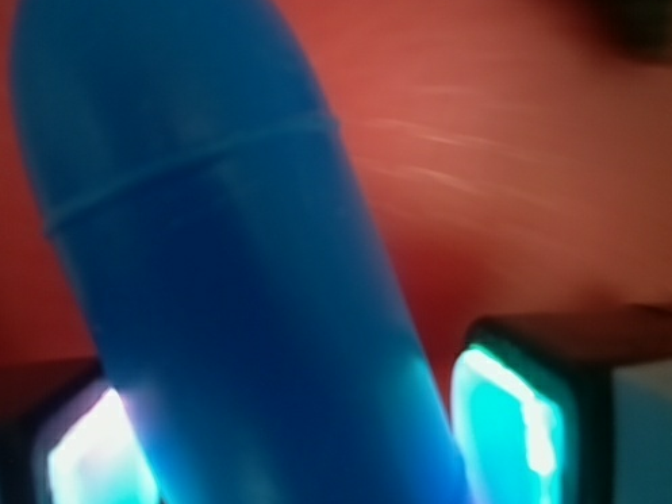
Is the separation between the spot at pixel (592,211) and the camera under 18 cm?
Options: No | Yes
Yes
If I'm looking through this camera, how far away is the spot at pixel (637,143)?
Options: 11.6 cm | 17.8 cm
11.6 cm
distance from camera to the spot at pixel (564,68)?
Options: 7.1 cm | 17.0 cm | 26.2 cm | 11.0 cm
11.0 cm
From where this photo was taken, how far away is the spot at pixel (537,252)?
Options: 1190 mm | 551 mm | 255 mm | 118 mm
118 mm
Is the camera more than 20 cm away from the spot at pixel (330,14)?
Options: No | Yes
No
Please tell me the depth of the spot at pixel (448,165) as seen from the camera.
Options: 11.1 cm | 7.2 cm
11.1 cm
